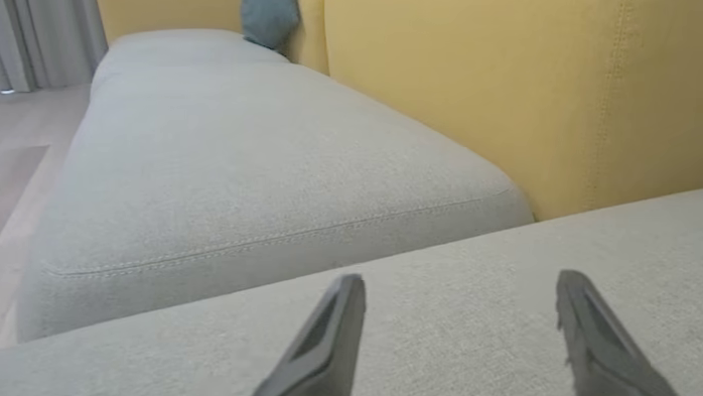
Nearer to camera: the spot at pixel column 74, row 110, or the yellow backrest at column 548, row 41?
The closer one is the yellow backrest at column 548, row 41.
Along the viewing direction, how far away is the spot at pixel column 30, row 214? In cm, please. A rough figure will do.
Somewhere near 149cm.
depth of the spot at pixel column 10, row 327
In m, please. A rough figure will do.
About 0.99m from the camera.
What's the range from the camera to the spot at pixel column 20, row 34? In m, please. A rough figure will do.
Roughly 3.18m.
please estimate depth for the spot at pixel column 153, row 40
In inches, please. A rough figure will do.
It's about 80in away.
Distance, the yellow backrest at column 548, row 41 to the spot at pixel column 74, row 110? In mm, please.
Looks like 2641mm.
